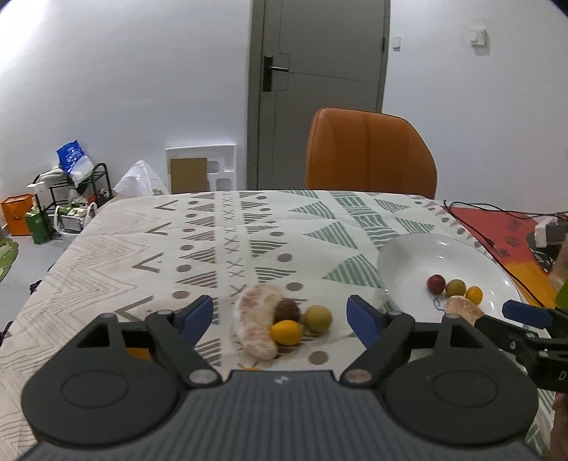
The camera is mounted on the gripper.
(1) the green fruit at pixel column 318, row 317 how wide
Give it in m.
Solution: 0.03 meters
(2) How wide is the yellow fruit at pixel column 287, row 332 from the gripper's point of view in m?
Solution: 0.03 meters
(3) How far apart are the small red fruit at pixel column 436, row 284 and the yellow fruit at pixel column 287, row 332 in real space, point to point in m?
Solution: 0.19 meters
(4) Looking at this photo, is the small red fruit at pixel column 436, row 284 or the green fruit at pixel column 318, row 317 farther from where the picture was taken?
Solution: the small red fruit
